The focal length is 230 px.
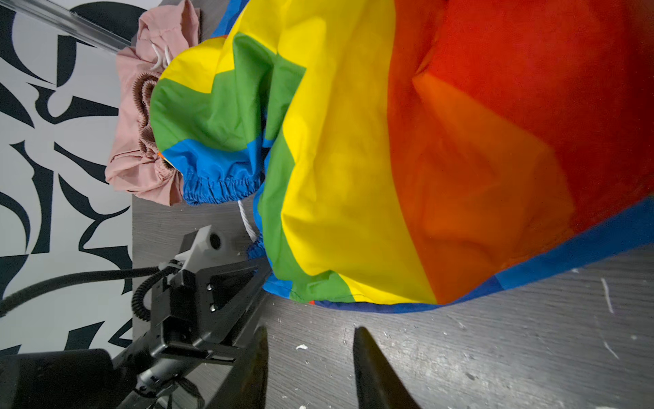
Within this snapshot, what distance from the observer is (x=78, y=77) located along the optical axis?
528 mm

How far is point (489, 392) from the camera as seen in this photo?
0.150m

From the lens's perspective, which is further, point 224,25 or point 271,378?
point 224,25

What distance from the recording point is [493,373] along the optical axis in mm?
149

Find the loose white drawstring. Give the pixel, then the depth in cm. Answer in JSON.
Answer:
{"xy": [245, 220], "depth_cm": 30.5}

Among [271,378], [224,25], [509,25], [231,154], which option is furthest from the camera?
[224,25]

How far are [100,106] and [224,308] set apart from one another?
2.133ft

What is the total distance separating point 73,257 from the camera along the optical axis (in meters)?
0.517

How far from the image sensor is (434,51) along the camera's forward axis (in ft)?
0.436

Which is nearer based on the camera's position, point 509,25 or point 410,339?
point 509,25

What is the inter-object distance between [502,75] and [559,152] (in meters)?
0.047

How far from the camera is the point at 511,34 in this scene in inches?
4.78

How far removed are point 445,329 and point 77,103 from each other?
2.614ft

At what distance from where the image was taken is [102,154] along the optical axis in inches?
21.94

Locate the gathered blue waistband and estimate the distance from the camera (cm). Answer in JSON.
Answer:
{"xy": [219, 184], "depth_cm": 23.0}

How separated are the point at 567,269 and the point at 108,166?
0.659 metres

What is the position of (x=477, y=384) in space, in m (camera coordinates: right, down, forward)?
(0.109, 0.113, 0.154)

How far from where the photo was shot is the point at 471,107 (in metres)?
0.125

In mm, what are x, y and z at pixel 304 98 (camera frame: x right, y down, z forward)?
(-7, -54, 125)
